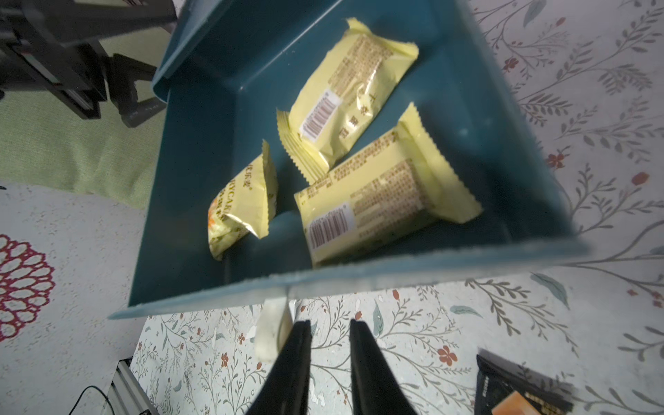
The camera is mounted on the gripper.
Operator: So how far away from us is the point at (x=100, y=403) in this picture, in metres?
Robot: The point at (x=100, y=403) has a depth from the camera of 0.562 m.
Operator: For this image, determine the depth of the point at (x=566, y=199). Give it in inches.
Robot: From where the picture was taken, the point at (x=566, y=199) is about 7.4 in away.
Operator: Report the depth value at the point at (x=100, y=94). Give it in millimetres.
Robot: Looking through the camera, the point at (x=100, y=94) is about 215 mm away.
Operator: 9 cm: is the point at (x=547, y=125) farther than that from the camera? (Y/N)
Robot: Y.
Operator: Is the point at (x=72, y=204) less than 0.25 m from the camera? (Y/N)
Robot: N.
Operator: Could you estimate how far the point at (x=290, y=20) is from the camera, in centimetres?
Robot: Seen from the camera, the point at (x=290, y=20) lies at a depth of 16.7 cm.
